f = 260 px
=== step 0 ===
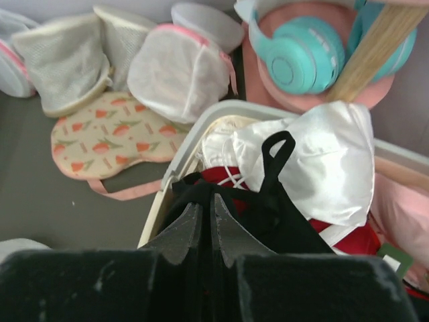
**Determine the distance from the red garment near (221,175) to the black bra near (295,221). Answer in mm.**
105

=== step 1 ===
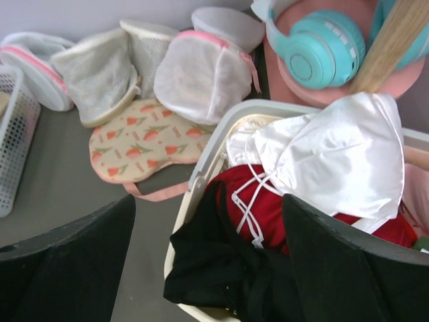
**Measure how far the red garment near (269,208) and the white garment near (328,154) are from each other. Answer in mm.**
89

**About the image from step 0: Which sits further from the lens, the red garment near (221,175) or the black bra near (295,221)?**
red garment

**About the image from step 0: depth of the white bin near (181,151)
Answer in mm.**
311

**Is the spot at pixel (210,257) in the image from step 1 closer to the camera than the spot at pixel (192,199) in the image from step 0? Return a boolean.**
false

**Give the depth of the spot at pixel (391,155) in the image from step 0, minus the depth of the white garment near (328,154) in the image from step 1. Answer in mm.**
48

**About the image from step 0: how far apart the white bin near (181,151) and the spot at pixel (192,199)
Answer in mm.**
184

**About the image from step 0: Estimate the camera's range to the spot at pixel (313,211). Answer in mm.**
270

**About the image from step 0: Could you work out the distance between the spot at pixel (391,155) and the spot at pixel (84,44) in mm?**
526

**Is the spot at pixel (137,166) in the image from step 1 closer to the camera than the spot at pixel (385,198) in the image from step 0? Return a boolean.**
false

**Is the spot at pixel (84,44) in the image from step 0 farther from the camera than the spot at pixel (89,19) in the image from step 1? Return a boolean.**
false

